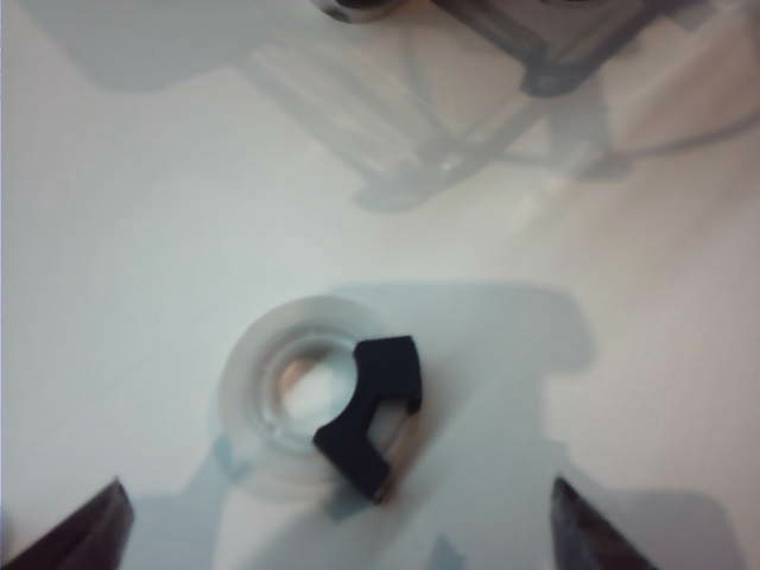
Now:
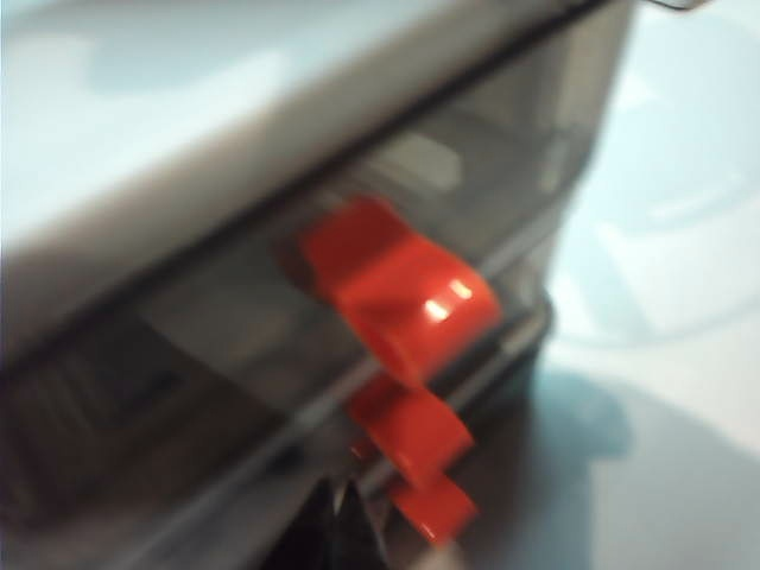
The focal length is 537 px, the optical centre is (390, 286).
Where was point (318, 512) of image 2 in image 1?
on the gripper
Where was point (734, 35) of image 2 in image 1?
out of view
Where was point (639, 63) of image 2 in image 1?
out of view
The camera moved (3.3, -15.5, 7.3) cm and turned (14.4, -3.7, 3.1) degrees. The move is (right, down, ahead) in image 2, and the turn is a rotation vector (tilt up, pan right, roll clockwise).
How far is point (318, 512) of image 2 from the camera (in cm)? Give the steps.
Same point in image 1: it moves with the camera, so can't triangulate
Estimated depth: about 8.6 cm
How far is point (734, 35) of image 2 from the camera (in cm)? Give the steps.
Same point in image 1: out of view, so can't triangulate
Estimated depth: about 31.4 cm
